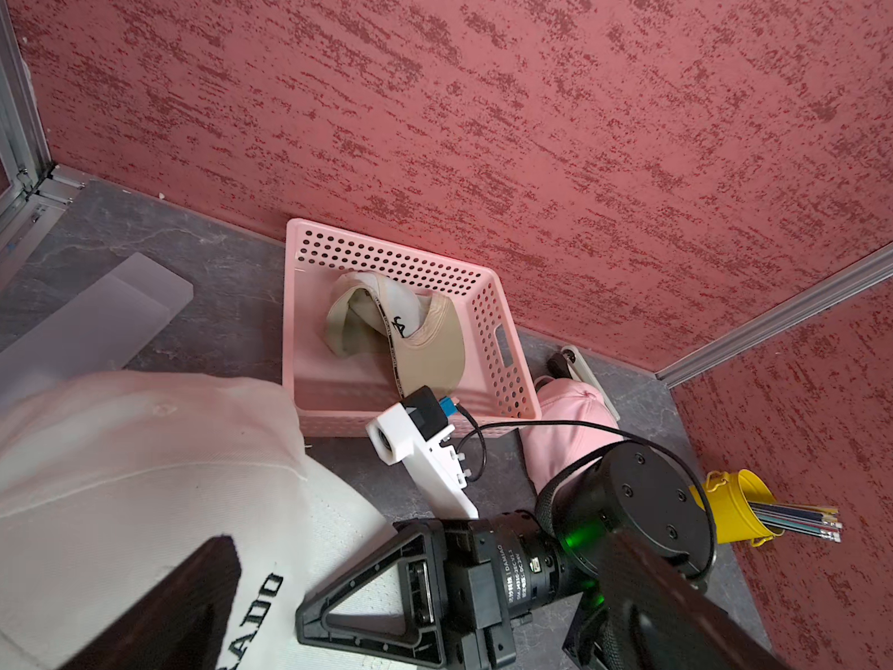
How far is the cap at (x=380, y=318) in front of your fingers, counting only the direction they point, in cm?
approx. 38.3 cm

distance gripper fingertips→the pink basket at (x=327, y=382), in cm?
approx. 40.5 cm

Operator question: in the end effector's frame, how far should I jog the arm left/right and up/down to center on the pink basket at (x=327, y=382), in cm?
left 11.6 cm, down 17.9 cm

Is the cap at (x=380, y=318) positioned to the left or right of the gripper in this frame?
left

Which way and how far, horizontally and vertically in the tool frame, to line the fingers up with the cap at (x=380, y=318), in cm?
left 5.0 cm, down 11.4 cm

